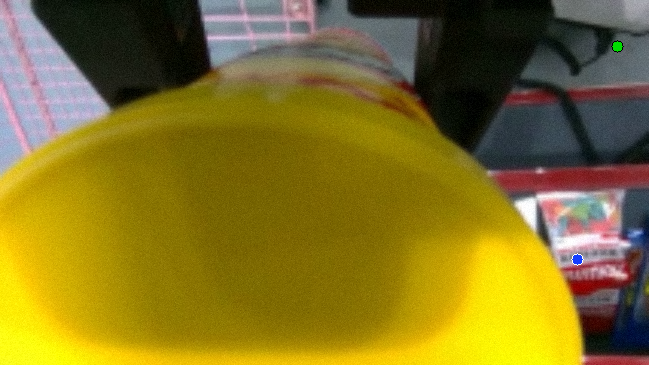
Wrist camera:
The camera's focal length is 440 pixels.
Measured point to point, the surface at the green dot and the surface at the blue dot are 61.0 cm apart.
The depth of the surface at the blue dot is 65.1 cm.
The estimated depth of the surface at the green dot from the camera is 97.4 cm.
